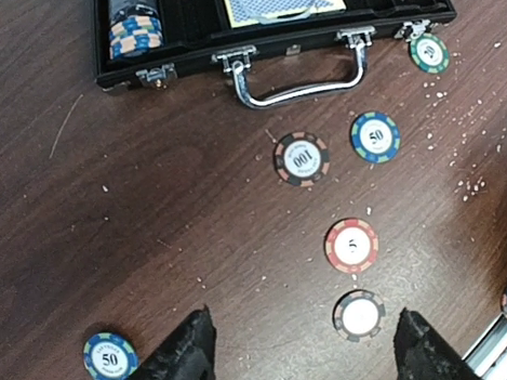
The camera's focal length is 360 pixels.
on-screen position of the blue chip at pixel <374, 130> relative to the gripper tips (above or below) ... above
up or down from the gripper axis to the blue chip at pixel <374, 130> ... down
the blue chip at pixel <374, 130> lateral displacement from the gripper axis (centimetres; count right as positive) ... 5.4
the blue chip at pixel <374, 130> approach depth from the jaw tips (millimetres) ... 196
